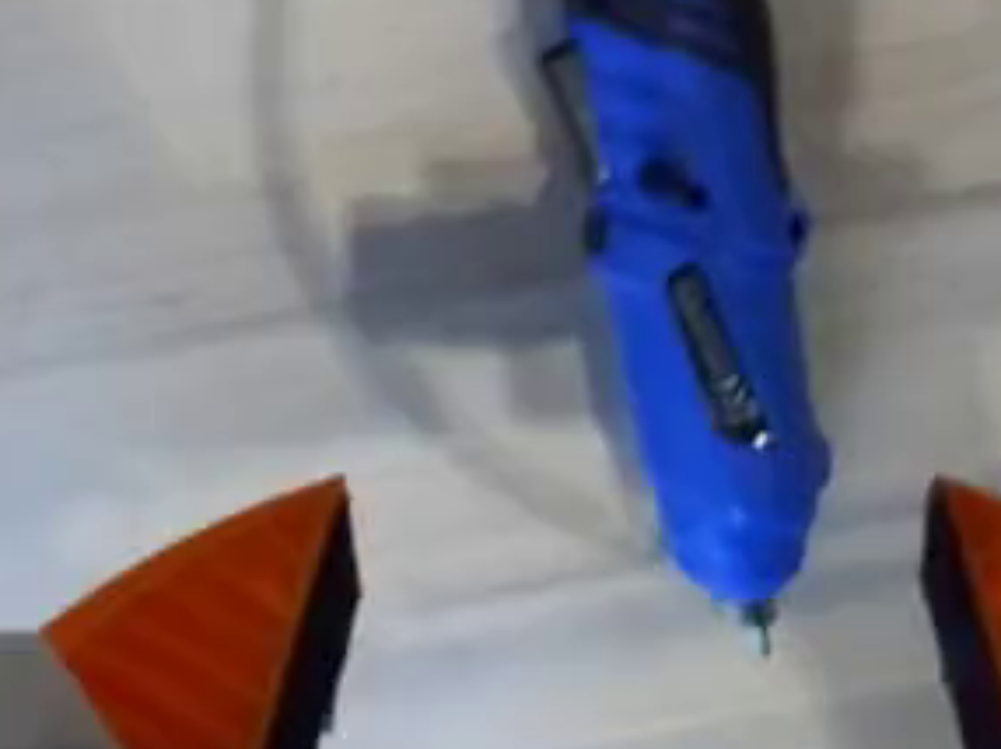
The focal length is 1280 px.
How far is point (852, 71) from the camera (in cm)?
32.8
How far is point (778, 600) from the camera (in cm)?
38.2
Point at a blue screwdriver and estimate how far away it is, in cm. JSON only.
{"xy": [694, 225], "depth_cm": 29.7}
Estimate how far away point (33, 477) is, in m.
0.35
